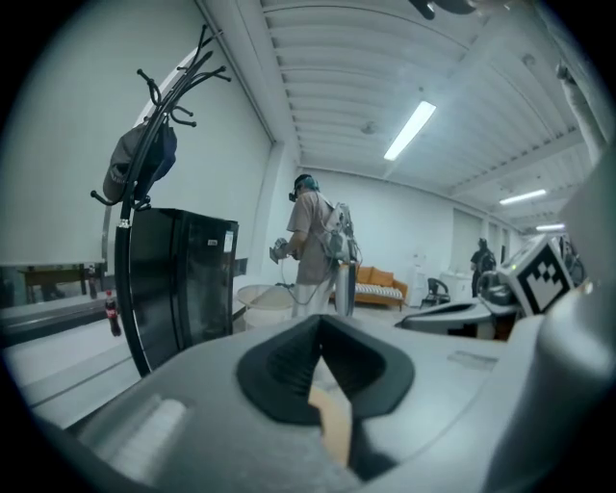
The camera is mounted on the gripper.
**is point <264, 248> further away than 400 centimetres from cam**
no

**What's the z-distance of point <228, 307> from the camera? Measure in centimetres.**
Close to 74.8 centimetres.

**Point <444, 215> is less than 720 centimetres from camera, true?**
yes

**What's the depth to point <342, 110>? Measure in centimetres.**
165.7 centimetres.

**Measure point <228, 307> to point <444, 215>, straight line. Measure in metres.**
roughly 4.616 metres

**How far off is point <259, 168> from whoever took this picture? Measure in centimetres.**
The depth is 196.1 centimetres.

